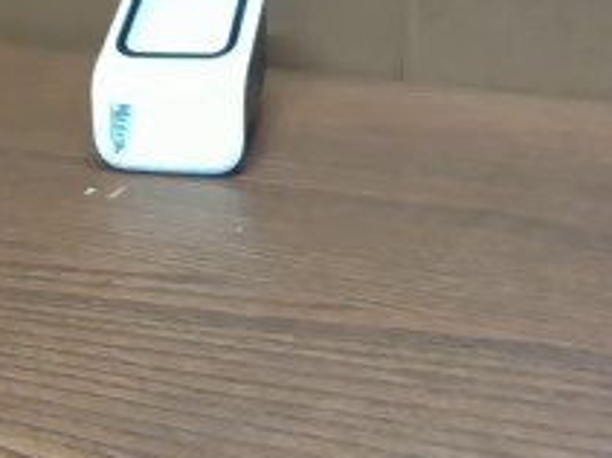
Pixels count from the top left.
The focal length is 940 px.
How much more distant from the viewpoint is point [549, 21] than point [398, 265] (mm)? Depth difference is 141 mm.
What's the camera's distance to point [364, 149] (mm)? It's roughly 568 mm from the lens.
Compute the depth of point [358, 13] in camera coordinates. Use mm. About 640 mm from the camera.
How far into the scene is point [445, 108], counting from the camera (mm)? Roughly 614 mm.
